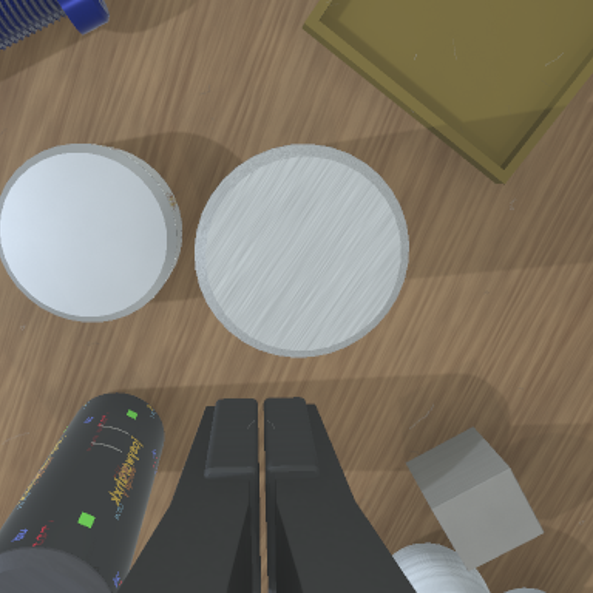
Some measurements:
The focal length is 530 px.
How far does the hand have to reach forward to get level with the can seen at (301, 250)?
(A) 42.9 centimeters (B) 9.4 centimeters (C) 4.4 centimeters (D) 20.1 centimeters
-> B
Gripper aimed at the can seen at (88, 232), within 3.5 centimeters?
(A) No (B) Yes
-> A
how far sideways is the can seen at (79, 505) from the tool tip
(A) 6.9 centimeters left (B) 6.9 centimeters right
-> A
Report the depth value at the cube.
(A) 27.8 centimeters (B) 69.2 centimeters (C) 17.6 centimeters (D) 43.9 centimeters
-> A
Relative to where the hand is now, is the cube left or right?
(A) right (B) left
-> A
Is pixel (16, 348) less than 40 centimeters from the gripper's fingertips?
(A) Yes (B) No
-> A
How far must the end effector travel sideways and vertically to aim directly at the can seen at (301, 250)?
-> 1.5 centimeters right, then 1.9 centimeters up
